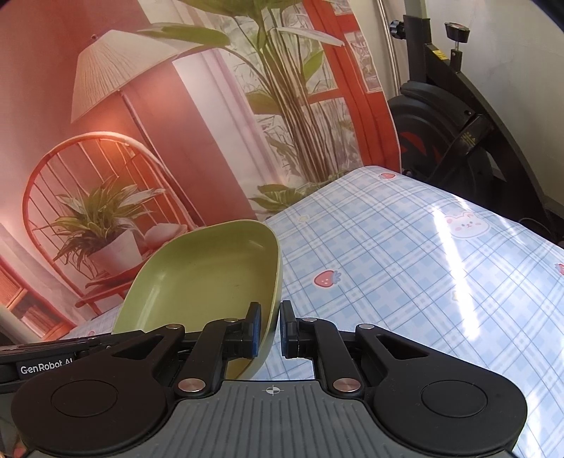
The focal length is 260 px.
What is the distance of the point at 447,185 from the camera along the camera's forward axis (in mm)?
537

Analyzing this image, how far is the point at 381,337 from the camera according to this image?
79 millimetres

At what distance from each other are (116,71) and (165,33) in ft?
0.376

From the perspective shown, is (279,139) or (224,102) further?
(279,139)

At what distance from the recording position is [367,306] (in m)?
0.248

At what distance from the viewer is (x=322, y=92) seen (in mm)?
475

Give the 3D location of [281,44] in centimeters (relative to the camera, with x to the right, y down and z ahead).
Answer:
(2.1, -39.0, 40.0)

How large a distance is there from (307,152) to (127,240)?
0.454 metres

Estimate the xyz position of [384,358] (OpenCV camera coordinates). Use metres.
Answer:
(0.032, 0.032, 0.064)

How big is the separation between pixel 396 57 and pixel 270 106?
619mm

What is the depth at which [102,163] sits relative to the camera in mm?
434

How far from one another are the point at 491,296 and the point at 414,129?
0.573 m

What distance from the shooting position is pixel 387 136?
1.787 feet

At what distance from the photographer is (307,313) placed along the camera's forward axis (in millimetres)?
273

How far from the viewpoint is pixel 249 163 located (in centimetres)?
54.2

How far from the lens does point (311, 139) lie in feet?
1.767

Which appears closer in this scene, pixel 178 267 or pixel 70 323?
pixel 178 267

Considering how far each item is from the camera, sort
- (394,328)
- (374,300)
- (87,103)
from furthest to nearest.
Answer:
(87,103) > (374,300) > (394,328)

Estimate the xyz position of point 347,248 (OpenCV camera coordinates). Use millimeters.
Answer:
(95, 3, 317)

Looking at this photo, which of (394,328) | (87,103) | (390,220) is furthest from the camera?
(87,103)

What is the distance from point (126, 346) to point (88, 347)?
9.5cm

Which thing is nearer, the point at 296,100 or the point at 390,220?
the point at 390,220

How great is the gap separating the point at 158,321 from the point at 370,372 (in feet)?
0.568
